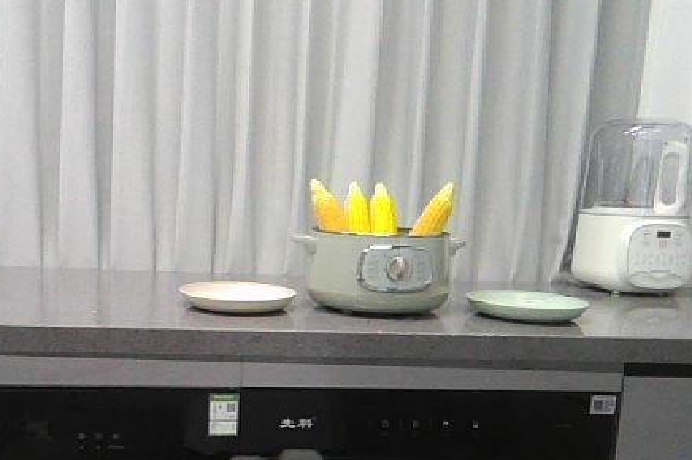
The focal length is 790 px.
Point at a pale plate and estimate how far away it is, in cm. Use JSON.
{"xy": [505, 303], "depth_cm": 138.4}
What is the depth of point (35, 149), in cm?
168.2
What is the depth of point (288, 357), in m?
1.15
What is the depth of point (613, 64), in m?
1.78
